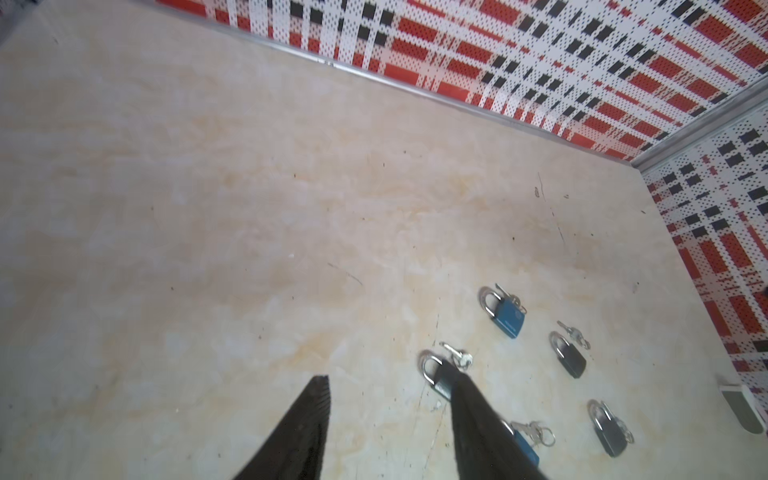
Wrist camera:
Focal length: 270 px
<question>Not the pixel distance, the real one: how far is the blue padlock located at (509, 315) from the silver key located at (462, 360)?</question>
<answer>about 8.7 cm</answer>
